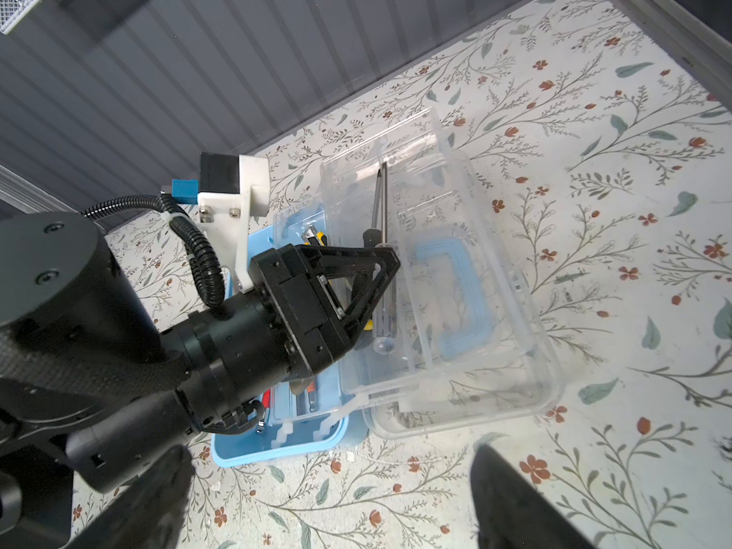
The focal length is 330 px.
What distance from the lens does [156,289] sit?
609 mm

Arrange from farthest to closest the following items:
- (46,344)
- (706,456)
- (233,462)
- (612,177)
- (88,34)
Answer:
1. (88,34)
2. (612,177)
3. (233,462)
4. (706,456)
5. (46,344)

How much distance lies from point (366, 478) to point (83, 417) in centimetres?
26.9

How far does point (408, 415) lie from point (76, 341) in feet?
0.963

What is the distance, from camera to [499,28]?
53.5 centimetres

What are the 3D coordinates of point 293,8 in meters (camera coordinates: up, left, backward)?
(0.402, 0.120, -0.527)

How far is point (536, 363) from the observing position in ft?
1.035

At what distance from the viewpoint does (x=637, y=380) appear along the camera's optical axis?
28.6 cm

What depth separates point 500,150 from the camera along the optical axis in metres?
0.434

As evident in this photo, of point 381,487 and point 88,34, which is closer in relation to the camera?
point 381,487

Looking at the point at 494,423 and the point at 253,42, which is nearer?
the point at 494,423

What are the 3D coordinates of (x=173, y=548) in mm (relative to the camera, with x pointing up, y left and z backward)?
(-65, 49, -80)

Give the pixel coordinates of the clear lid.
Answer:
(506, 314)

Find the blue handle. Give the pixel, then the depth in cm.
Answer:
(471, 291), 36.9 cm

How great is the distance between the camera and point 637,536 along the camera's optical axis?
24.8 centimetres

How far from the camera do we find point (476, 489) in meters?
0.096

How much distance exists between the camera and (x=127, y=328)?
12.1 centimetres

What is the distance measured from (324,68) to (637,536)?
68.6 centimetres

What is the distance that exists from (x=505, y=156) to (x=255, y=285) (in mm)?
363
